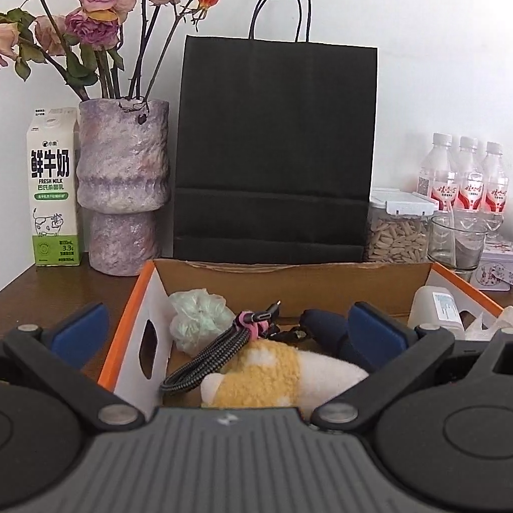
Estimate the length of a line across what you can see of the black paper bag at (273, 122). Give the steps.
Actual size ≈ 24.7 cm
Endpoints: (179, 116), (373, 130)
Size in the image = sqrt((373 - 179)^2 + (130 - 116)^2) = 195 px
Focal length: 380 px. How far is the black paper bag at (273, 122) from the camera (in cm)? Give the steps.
Distance from the camera = focal length * actual size / size in the image = 380 * 24.7 / 195 = 48.1 cm
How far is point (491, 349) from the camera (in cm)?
7.1
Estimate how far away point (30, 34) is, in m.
0.411
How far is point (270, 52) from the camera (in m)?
0.447
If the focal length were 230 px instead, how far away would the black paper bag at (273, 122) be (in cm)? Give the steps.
Distance from the camera = focal length * actual size / size in the image = 230 * 24.7 / 195 = 29.1 cm
